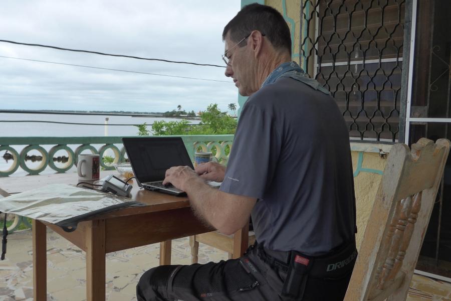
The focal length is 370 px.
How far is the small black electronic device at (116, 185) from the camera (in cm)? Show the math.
Edges: (103, 180), (130, 192)
Actual size ≈ 11.9 cm
Size in pixels = √((130 - 103)² + (192 - 180)²) = 30 px
Distance = focal length × actual size / size in pixels = 370 × 11.9 / 30 = 146.8 cm
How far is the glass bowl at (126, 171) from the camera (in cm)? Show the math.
Edges: (121, 163), (127, 178)
Actual size ≈ 9.1 cm
Size in pixels = √((127 - 121)² + (178 - 163)²) = 16 px
Distance = focal length × actual size / size in pixels = 370 × 9.1 / 16 = 210.4 cm
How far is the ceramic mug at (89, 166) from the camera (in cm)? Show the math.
Edges: (88, 154), (88, 181)
Actual size ≈ 13.4 cm
Size in pixels = 181 - 154 = 27 px
Distance = focal length × actual size / size in pixels = 370 × 13.4 / 27 = 183.6 cm
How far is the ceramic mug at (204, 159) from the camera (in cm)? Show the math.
Edges: (194, 159), (217, 159)
Actual size ≈ 12.3 cm
Size in pixels = 217 - 194 = 23 px
Distance = focal length × actual size / size in pixels = 370 × 12.3 / 23 = 197.9 cm
